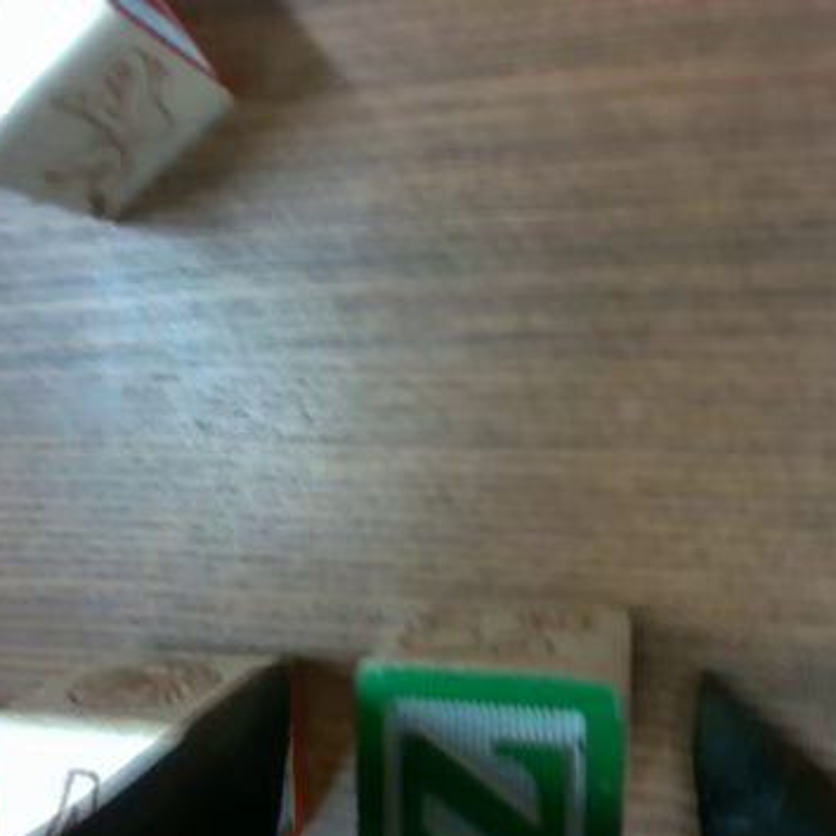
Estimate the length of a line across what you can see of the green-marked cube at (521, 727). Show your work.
True span ≈ 2.9 cm
Endpoints: (360, 727), (627, 727)
Span in pixels = 627 - 360 = 267 px
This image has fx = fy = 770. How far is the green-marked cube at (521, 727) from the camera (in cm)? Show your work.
Depth = focal length × true span / span in pixels = 770 × 2.9 / 267 = 8.4 cm
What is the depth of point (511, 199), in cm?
11.3
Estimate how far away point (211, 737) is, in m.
0.072
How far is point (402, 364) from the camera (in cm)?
11.7
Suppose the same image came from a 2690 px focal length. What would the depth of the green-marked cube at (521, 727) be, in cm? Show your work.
Depth = focal length × true span / span in pixels = 2690 × 2.9 / 267 = 29.2 cm
